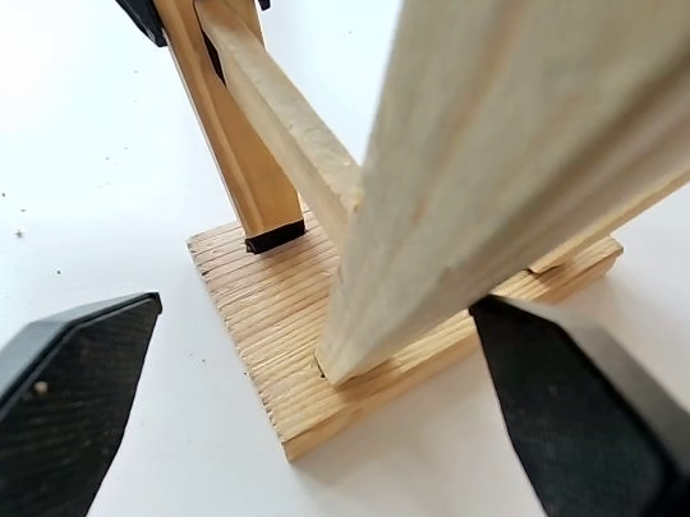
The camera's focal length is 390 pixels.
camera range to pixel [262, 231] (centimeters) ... 21.7
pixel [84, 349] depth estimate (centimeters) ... 6.8
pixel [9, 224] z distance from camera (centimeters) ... 25.2
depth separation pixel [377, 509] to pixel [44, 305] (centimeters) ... 5.7
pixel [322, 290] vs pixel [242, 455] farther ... pixel [322, 290]
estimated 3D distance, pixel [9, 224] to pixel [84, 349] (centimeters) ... 25.8
